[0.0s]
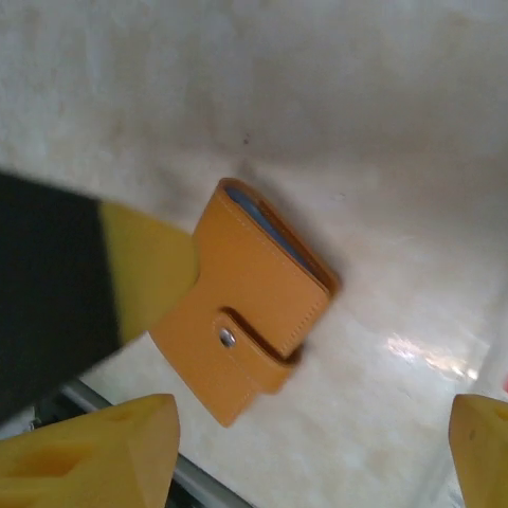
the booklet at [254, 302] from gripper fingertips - 94 mm
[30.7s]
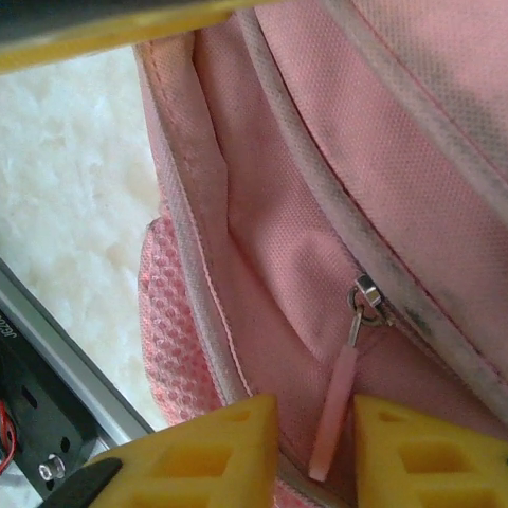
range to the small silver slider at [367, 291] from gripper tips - 31 mm
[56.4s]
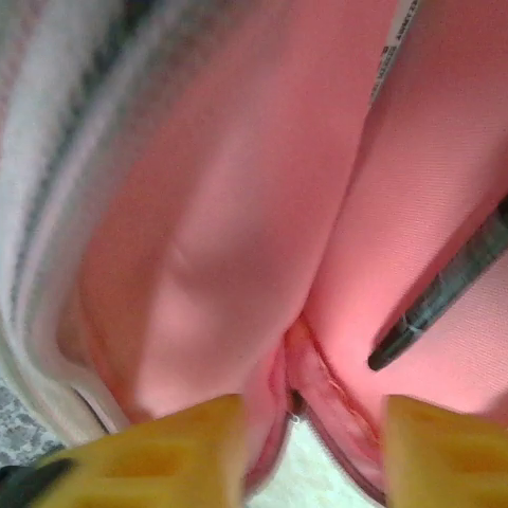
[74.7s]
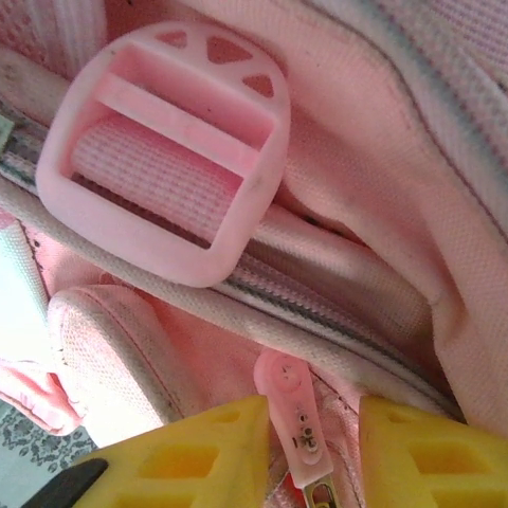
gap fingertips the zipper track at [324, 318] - 27 mm
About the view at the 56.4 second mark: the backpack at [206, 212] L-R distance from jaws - left: 22 mm
